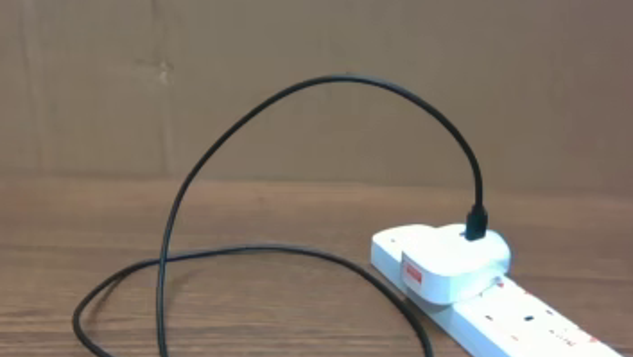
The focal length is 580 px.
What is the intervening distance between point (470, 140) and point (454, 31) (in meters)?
0.112

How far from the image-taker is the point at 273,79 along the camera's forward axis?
0.595 metres

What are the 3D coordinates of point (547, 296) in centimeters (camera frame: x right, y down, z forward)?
(17.0, 8.9, 45.4)

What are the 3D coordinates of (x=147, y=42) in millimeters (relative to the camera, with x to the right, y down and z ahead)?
(-172, -139, 581)

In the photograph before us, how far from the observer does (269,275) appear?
1.513 ft

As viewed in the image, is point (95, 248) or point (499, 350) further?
point (95, 248)

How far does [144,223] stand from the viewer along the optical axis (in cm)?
53.4

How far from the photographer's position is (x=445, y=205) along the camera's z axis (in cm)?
59.3

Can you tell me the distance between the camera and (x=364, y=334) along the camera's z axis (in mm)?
400

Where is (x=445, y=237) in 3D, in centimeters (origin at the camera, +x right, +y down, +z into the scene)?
(8.7, 4.1, 41.2)

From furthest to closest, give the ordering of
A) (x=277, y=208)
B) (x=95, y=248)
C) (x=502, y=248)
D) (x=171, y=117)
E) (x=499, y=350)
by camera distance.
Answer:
(x=171, y=117) → (x=277, y=208) → (x=95, y=248) → (x=502, y=248) → (x=499, y=350)

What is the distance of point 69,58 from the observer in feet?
1.925

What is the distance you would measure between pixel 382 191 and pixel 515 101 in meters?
0.154

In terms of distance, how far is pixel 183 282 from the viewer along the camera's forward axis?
44.7 centimetres

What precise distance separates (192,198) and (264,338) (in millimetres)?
235

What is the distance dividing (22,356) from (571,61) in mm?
537

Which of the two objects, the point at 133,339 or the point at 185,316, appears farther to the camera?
the point at 185,316

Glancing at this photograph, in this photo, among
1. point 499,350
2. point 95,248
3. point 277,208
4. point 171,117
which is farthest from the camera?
point 171,117

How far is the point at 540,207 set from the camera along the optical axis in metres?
0.597

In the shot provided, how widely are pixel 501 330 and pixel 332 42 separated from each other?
326 mm

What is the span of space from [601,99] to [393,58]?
7.97 inches

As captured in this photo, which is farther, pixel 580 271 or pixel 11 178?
pixel 11 178

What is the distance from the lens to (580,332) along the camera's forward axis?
0.363 metres
